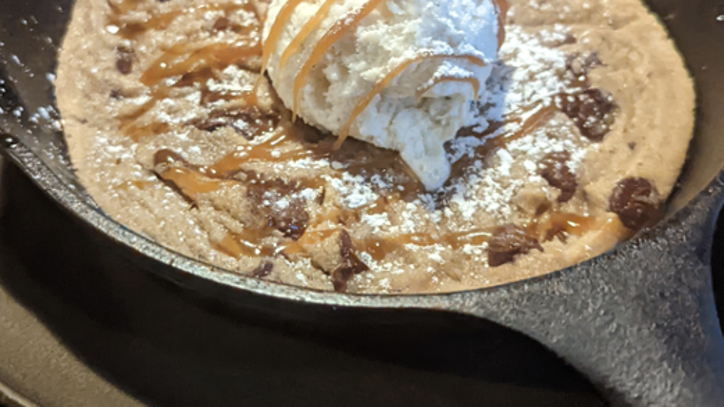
the depth at the dessert in skillet in cm? -> 21.7
Report the point-to-point distance between the dessert in skillet at (373,89) and the scoop of vanilla ice cream at (388,35). I need it in cm. -> 1.2
From where this photo was taken, how far away is the scoop of vanilla ice cream in cm? -> 21.7
camera to the chocolate chip at (239,121) distance pls
I need it in cm. -> 22.8
What's the camera's distance to point (256,393) in cm? -> 18.0
How far back from the lens is point (82,161) in cm? -> 21.8
